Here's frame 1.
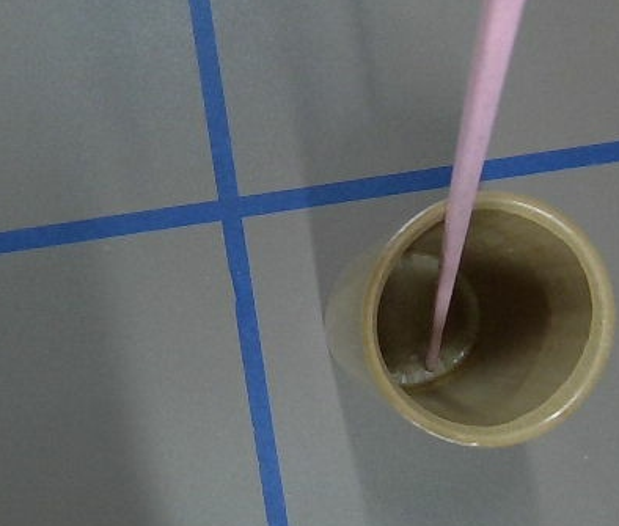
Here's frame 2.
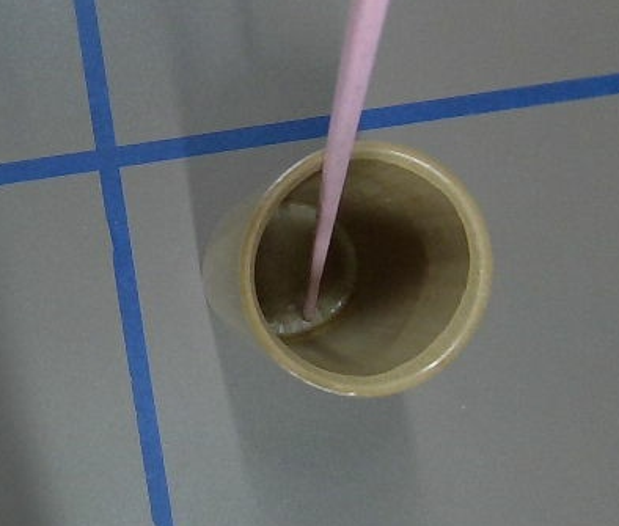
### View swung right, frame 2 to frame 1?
no

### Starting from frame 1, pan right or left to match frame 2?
right

